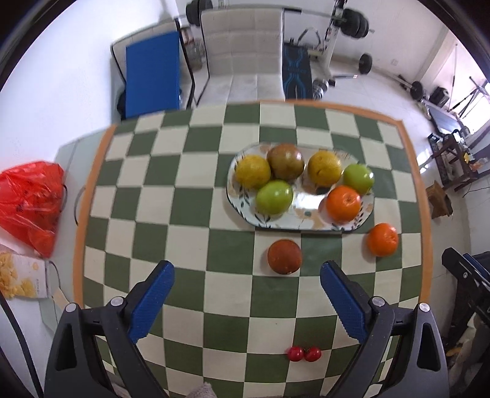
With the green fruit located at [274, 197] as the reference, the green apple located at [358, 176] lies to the right in the picture.
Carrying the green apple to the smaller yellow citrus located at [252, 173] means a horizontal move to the left in the frame.
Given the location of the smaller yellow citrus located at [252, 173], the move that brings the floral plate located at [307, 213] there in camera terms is 9.5 cm to the left, 6.3 cm up and 2.7 cm back.
